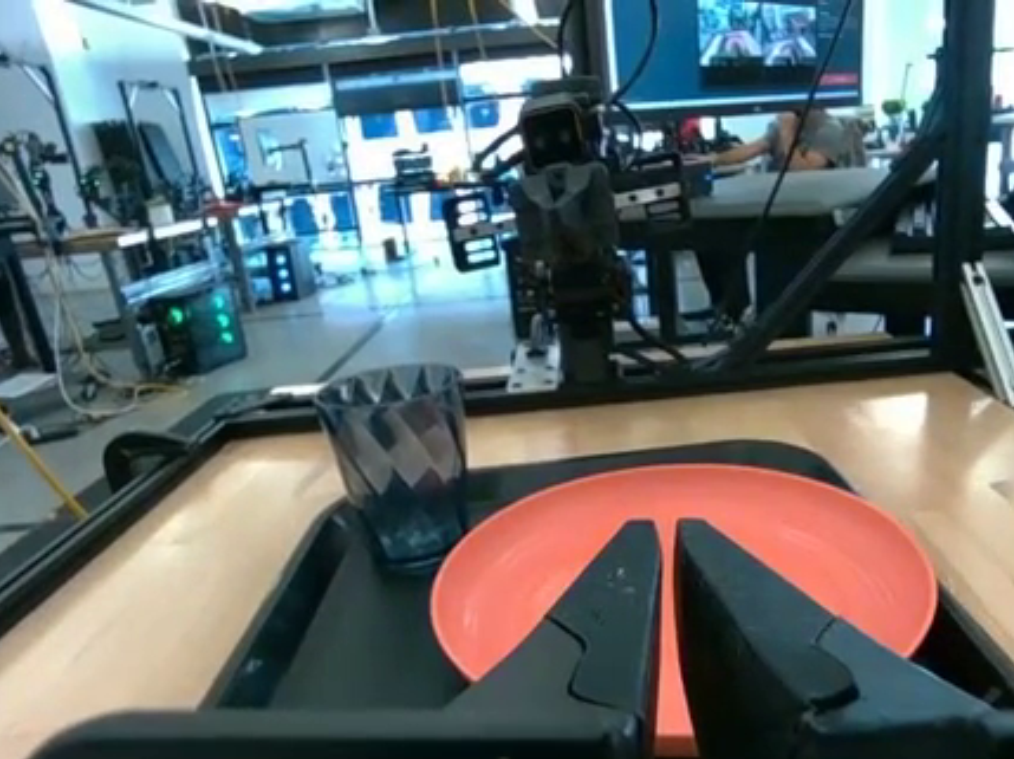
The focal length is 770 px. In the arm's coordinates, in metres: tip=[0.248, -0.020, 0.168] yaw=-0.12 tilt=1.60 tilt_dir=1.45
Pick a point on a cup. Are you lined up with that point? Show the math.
Cup: at (391, 410)
Spot straight below the gripper: below the image
Error right in the image: about -0.141 m
Error up in the image: about 0.335 m
Image right, in the arm's axes = (cos(yaw), sin(yaw)) = (cos(-0.12), sin(-0.12)) = (0.993, -0.120)
Image up, in the arm's axes = (-sin(yaw), cos(yaw)) = (0.120, 0.993)
Move = error right * image right + error up * image up = -0.141 * (0.993, -0.120) + 0.335 * (0.120, 0.993) = (-0.100, 0.350) m
Target = tip + move = (0.248, -0.020) + (-0.100, 0.350) = (0.148, 0.330) m
Distance to move = sqrt((-0.100)^2 + 0.350^2) = 0.364 m
Lined up (within 0.02 m)? 0.364 >= 0.02, so no
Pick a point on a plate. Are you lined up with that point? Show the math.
Plate: at (833, 542)
Spot straight below the gripper: below the image
Error right in the image: about 0.108 m
Error up in the image: about 0.294 m
Image right, in the arm's axes = (cos(yaw), sin(yaw)) = (cos(-0.12), sin(-0.12)) = (0.993, -0.120)
Image up, in the arm's axes = (-sin(yaw), cos(yaw)) = (0.120, 0.993)
Move = error right * image right + error up * image up = 0.108 * (0.993, -0.120) + 0.294 * (0.120, 0.993) = (0.143, 0.279) m
Target = tip + move = (0.248, -0.020) + (0.143, 0.279) = (0.391, 0.259) m
Distance to move = sqrt(0.143^2 + 0.279^2) = 0.314 m
Lined up (within 0.02 m)? 0.314 >= 0.02, so no
